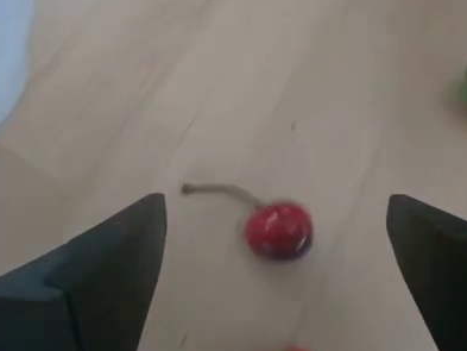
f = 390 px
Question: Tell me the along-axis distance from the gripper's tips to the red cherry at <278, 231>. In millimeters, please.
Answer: 28

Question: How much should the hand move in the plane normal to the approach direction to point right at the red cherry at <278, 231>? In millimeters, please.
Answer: 5 right; 21 down

